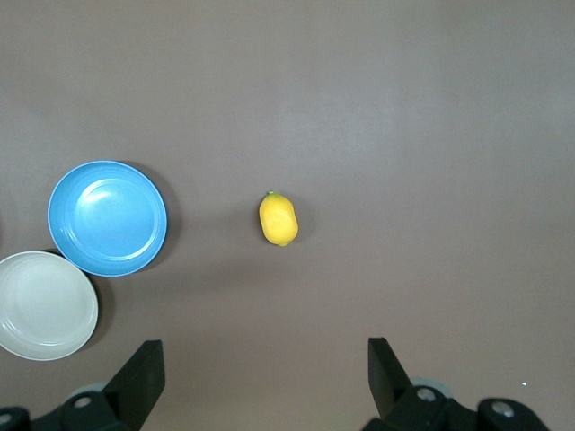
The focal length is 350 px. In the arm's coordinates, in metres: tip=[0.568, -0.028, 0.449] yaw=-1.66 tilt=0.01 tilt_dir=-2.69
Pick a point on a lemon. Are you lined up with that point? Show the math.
Lemon: pixel (278, 220)
Where the gripper would land: (279, 223)
Offset right in the image ~ 0.001 m
Offset up in the image ~ 0.005 m
Image right, in the arm's axes = (cos(yaw), sin(yaw)) = (cos(-1.66), sin(-1.66)) = (-0.089, -0.996)
Image up, in the arm's axes = (-sin(yaw), cos(yaw)) = (0.996, -0.089)
Move = offset right * image right + offset up * image up = 0.001 * (-0.089, -0.996) + 0.005 * (0.996, -0.089) = (0.005, -0.001) m
Target = tip + move = (0.568, -0.028) + (0.005, -0.001) = (0.573, -0.029) m
Distance to move = sqrt(0.005**2 + (-0.001)**2) = 0.005 m
Lined up (within 0.02 m)? 0.005 < 0.02, so yes
